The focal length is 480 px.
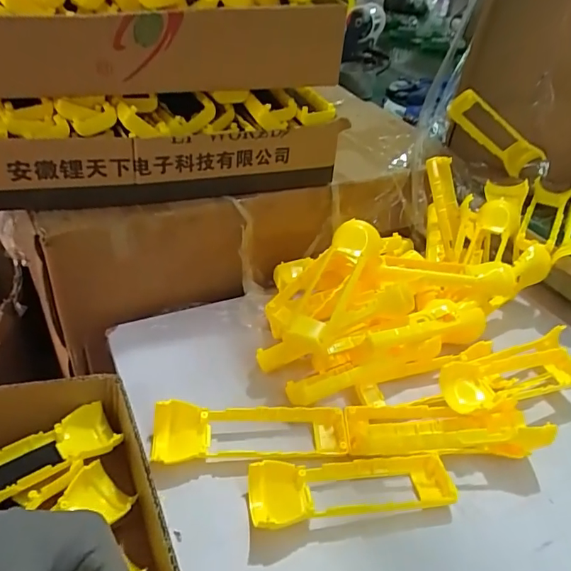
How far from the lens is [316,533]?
36.6 cm

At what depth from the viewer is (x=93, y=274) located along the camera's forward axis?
0.48 m

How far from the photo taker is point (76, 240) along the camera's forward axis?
45.5 centimetres

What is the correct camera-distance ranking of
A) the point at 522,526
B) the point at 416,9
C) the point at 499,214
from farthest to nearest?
1. the point at 416,9
2. the point at 499,214
3. the point at 522,526

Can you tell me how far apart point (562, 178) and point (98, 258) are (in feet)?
2.19

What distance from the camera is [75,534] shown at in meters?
0.22

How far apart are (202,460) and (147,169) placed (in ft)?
0.91

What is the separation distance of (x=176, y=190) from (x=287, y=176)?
126 millimetres

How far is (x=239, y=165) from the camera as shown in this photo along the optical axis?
1.668 feet

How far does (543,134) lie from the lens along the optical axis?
0.71 metres

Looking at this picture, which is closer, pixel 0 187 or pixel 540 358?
pixel 0 187

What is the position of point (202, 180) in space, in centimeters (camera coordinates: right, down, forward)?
(-8.7, -11.0, 50.1)

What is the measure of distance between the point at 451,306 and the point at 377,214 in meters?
0.17

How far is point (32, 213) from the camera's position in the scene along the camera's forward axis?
45.4 cm

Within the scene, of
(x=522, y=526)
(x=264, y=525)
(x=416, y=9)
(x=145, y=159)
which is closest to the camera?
(x=264, y=525)

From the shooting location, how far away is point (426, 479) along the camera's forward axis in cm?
40.7

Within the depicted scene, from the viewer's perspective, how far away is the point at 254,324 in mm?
530

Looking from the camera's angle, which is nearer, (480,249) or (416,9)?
(480,249)

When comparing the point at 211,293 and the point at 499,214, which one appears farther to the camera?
the point at 499,214

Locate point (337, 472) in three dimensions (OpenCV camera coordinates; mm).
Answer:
(43, 153, 394)

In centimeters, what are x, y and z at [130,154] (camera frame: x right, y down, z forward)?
(-14.6, -12.3, 45.1)

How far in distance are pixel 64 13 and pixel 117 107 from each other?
0.08 meters

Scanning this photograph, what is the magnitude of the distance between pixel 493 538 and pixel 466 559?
31 millimetres
